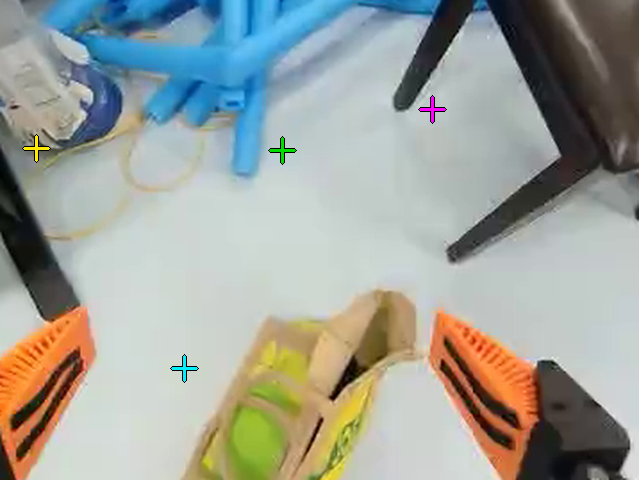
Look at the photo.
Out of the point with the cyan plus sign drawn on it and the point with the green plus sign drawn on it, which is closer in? the point with the cyan plus sign drawn on it
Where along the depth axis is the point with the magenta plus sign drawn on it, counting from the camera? roughly 1060 millimeters
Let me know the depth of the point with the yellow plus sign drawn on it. roughly 881 millimeters
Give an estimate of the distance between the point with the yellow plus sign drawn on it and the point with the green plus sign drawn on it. roughly 558 millimeters
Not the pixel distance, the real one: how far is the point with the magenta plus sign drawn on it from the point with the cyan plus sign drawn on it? roughly 808 millimeters
